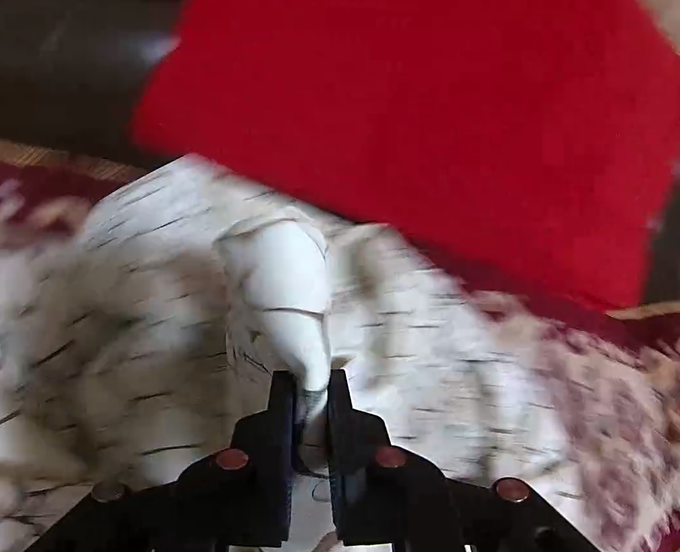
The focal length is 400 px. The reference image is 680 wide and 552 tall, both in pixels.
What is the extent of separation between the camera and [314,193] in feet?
1.191

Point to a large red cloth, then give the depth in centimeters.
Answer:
(434, 59), 35.8 centimeters

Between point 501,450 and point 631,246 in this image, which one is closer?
point 501,450

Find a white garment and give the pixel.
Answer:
(59, 352)

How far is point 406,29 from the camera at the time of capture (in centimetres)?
33.7

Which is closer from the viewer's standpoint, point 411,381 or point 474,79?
point 411,381

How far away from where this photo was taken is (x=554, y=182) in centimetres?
46.0

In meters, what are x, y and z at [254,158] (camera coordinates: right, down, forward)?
(-0.072, -0.102, 0.328)

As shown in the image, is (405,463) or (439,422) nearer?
(405,463)

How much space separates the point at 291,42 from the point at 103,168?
195 mm

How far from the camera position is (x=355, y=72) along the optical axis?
0.336 m

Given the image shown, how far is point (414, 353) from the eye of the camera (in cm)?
24.9

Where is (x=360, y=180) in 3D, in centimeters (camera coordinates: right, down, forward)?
(2.1, -9.3, 38.0)

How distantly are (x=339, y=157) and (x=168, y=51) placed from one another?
18.4 cm

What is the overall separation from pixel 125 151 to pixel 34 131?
0.093 meters

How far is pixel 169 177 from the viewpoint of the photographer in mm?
235

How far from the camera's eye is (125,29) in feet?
0.818

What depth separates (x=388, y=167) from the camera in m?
0.386

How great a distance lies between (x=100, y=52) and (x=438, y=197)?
0.361 meters
